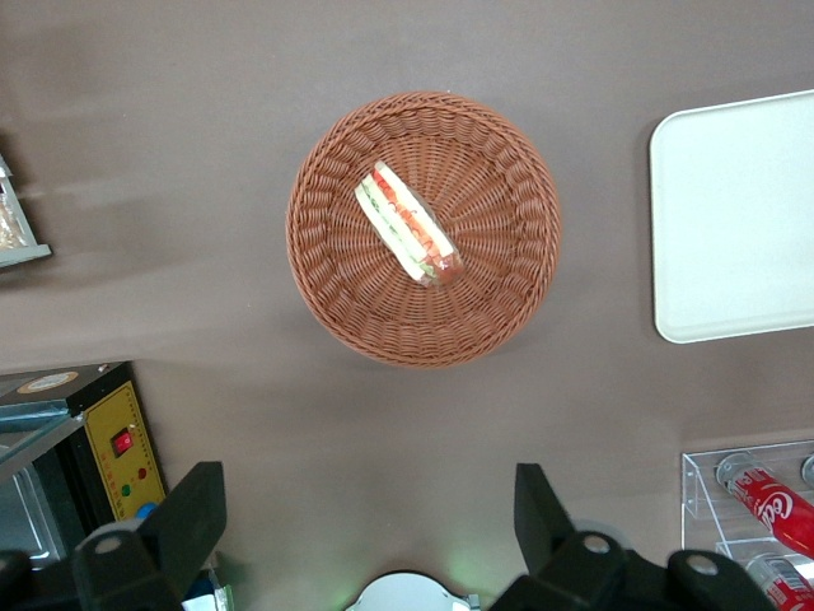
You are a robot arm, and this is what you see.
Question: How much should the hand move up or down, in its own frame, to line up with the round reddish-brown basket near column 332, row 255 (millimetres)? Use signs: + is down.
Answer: -49

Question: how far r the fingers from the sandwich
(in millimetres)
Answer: 346

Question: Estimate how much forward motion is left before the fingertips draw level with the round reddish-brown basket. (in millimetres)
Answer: 429

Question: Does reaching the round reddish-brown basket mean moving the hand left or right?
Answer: left

